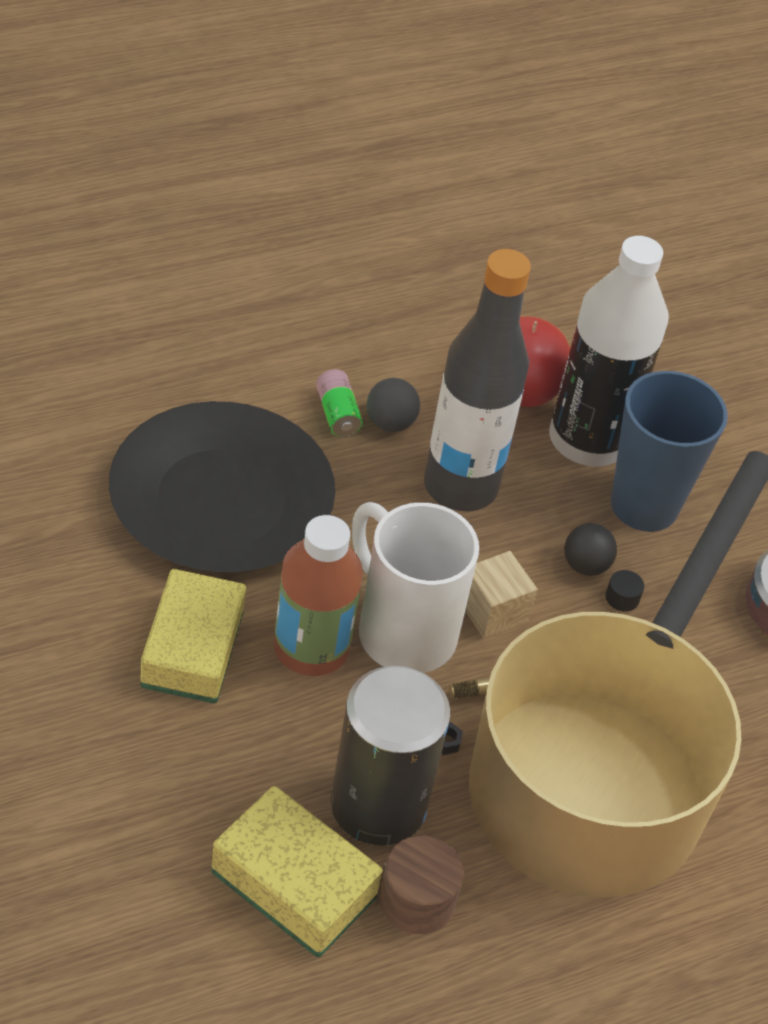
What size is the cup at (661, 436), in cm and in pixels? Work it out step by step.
True span ≈ 12.5 cm
Edge pixels: (618, 517), (693, 377)
Span in the image = √((693 − 618)² + (517 − 377)²) = 159 px
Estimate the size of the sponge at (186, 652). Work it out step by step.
True span ≈ 8.9 cm
Edge pixels: (175, 694), (209, 577)
Span in the image = √((209 − 175)² + (694 − 577)²) = 122 px
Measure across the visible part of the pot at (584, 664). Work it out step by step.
True span ≈ 15.1 cm
Edge pixels: (500, 656), (722, 679)
Span in the image = √((722 − 500)² + (679 − 656)²) = 223 px
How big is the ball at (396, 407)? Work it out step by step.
True span ≈ 4.2 cm
Edge pixels: (374, 385), (412, 423)
Span in the image = √((412 − 374)² + (423 − 385)²) = 54 px
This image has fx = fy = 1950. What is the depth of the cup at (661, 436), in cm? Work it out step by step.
Distance = focal length × true span / span in the image = 1950 × 12.5 / 159 = 153.3 cm
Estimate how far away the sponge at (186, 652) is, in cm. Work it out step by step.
Distance = focal length × true span / span in the image = 1950 × 8.9 / 122 = 142.3 cm
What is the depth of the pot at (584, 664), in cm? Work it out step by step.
Distance = focal length × true span / span in the image = 1950 × 15.1 / 223 = 132.0 cm
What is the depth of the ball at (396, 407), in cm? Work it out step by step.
Distance = focal length × true span / span in the image = 1950 × 4.2 / 54 = 151.7 cm
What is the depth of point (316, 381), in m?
1.56
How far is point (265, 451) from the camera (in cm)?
151.5
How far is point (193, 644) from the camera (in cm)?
135.6
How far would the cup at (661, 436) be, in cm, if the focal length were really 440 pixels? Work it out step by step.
Distance = focal length × true span / span in the image = 440 × 12.5 / 159 = 34.6 cm
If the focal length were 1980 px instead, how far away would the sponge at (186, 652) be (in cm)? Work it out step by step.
Distance = focal length × true span / span in the image = 1980 × 8.9 / 122 = 144.4 cm
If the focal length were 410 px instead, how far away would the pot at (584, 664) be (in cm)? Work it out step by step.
Distance = focal length × true span / span in the image = 410 × 15.1 / 223 = 27.8 cm
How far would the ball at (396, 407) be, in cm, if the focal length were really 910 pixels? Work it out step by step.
Distance = focal length × true span / span in the image = 910 × 4.2 / 54 = 70.8 cm
